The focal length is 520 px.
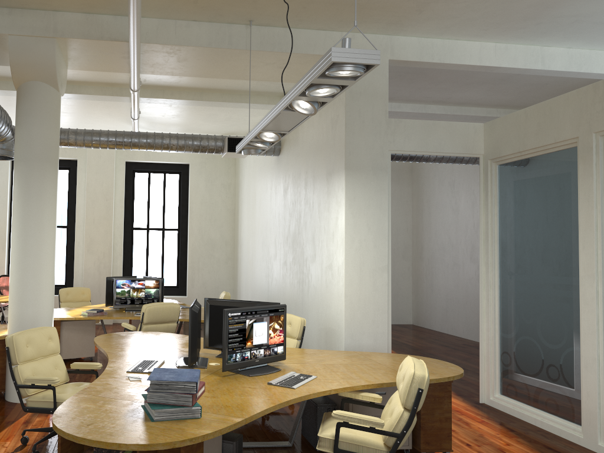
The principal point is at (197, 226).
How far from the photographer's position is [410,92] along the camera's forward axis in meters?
8.58

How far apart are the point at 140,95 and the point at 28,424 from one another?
214 inches

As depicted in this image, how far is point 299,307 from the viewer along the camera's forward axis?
7777mm

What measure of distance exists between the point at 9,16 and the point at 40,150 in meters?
1.51

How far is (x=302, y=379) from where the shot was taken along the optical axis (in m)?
4.19

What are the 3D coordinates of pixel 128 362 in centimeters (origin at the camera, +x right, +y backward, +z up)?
(-63, -475, -123)

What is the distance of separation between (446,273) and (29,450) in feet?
34.2

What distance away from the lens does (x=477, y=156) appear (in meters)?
6.44

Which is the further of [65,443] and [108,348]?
[108,348]

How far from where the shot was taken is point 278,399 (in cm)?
366

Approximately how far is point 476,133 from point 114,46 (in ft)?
14.8

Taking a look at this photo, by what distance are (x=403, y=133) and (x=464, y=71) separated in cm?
216

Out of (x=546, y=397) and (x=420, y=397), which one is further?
(x=546, y=397)

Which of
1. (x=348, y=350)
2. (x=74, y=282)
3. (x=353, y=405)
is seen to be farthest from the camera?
(x=74, y=282)

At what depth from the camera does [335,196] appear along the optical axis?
6482 millimetres

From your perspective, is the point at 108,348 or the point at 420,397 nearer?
the point at 420,397

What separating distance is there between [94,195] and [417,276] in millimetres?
8329

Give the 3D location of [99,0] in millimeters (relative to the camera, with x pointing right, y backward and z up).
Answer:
(-1056, -5629, 2434)

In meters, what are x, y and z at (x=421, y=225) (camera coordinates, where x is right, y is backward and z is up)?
(5.64, -13.17, 0.02)

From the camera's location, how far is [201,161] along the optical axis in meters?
13.0

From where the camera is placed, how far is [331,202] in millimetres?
6615

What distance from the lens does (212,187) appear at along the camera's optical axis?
13.0 m

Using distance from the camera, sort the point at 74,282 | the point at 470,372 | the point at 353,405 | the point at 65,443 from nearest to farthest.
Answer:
the point at 65,443
the point at 353,405
the point at 470,372
the point at 74,282
